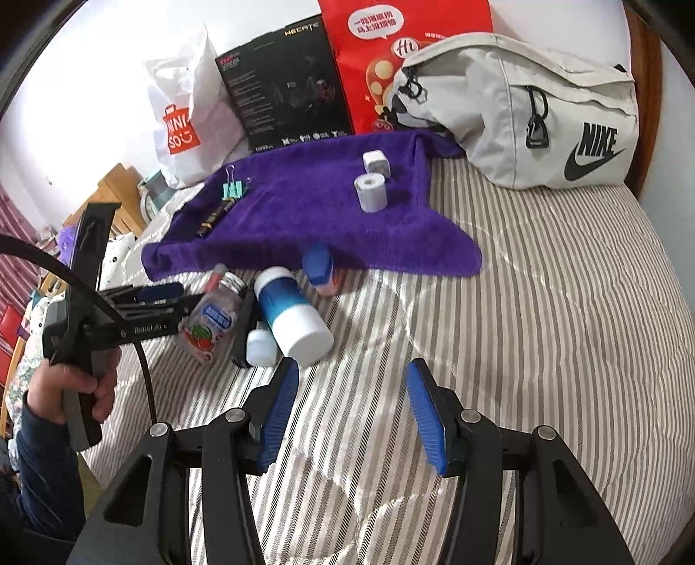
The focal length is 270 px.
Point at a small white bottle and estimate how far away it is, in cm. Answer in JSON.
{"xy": [261, 346], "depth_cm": 18.3}
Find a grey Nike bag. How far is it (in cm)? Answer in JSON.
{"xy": [534, 113], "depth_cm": 16.8}
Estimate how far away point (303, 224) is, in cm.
27.8
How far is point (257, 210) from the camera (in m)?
0.320
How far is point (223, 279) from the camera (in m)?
0.222
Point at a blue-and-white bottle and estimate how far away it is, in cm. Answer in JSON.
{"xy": [291, 315], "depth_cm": 17.3}
